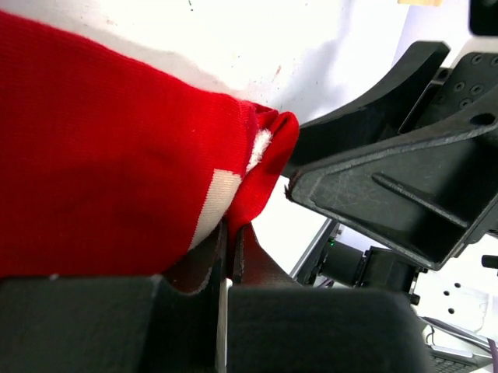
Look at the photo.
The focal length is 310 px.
The red sock within 30 millimeters of the fingers' ends? -> no
